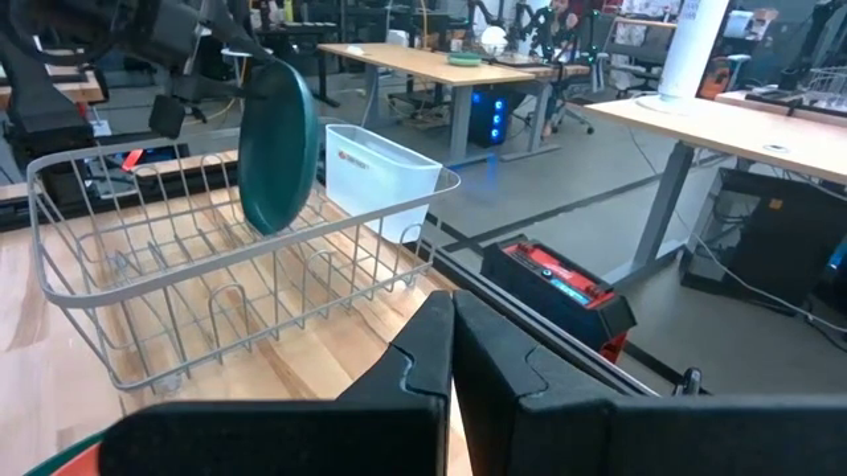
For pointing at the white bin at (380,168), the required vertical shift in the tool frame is down.
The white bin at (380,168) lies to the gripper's left.
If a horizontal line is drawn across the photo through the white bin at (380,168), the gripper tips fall below it.
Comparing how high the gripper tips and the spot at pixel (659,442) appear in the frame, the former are higher.
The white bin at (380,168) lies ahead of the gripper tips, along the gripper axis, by 399 millimetres.
